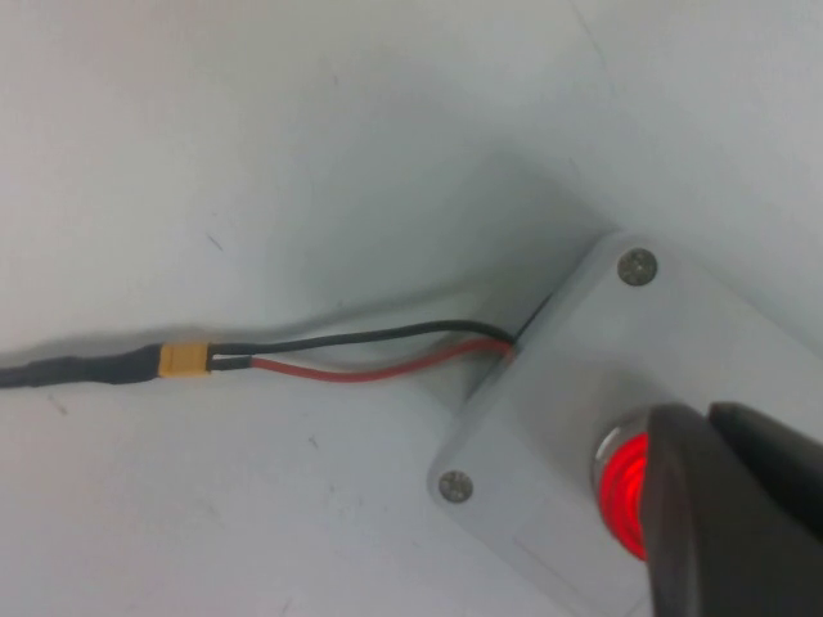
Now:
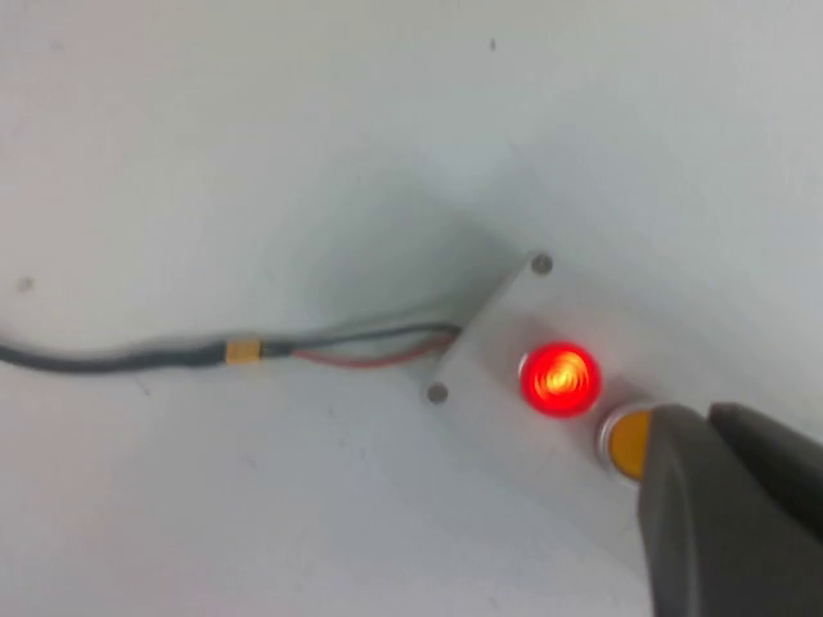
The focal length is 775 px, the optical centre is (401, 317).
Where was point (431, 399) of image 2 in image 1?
[444, 494]
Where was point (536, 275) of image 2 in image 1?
[628, 287]
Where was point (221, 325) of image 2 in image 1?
[153, 318]
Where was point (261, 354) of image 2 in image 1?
[209, 364]
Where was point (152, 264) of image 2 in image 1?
[52, 229]
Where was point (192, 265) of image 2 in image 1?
[107, 230]
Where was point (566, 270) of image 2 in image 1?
[678, 277]
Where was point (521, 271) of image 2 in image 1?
[601, 278]
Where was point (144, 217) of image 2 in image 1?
[36, 161]
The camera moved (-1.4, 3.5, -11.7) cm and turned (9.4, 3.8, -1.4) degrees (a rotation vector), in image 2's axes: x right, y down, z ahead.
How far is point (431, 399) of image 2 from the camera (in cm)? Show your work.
Match in image 1: (444, 494)
Lens distortion: small
With the camera's turn undone = (444, 494) rotated by (-9.4, -3.8, 1.4) degrees = (387, 634)
Disparity in y = 634 - 399 = 235 px
Pixels from centre = 634 - 317 = 317 px
Depth = (focal length * move down - pixels from centre * move ahead) / disparity = (775 * 3.5 - 317 * (-11.7)) / 235 = (2712.5 - (-3708.9)) / 235 = 6421.4 / 235 = 27.3 cm
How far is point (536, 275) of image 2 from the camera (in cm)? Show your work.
Match in image 1: (628, 287)
Lens distortion: small
With the camera's turn undone = (628, 287) rotated by (-9.4, -3.8, 1.4) degrees = (574, 419)
Disparity in y = 419 - 275 = 144 px
Pixels from centre = 419 - 317 = 102 px
Depth = (focal length * move down - pixels from centre * move ahead) / disparity = (775 * 3.5 - 102 * (-11.7)) / 144 = (2712.5 - (-1193.4)) / 144 = 3905.9 / 144 = 27.1 cm
